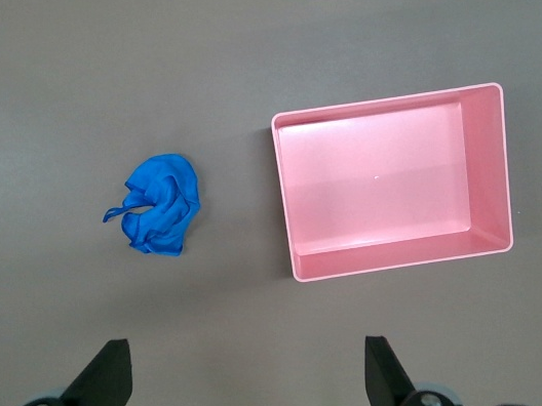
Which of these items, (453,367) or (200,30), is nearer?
(200,30)

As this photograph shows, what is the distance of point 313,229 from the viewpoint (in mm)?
665

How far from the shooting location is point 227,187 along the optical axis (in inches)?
25.94

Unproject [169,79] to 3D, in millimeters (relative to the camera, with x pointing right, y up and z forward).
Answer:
(-162, 198, 633)

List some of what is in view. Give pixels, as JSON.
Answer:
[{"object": "pink bin", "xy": [287, 200]}]

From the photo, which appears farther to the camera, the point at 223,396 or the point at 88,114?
the point at 223,396

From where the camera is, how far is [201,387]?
0.708 m

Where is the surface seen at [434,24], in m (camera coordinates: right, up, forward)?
(0.259, 0.284, 0.621)

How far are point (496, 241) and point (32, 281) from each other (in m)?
0.763

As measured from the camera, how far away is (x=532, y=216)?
2.184 feet

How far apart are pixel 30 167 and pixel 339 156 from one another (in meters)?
0.508

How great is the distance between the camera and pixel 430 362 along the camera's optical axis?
0.703m

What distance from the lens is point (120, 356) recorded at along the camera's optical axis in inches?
5.57

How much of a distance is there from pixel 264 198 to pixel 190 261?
16.7 centimetres

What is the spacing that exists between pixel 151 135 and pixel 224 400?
48.2 centimetres

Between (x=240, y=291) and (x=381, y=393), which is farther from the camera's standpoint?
(x=240, y=291)

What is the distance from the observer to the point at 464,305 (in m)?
0.688

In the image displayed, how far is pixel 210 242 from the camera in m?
0.672
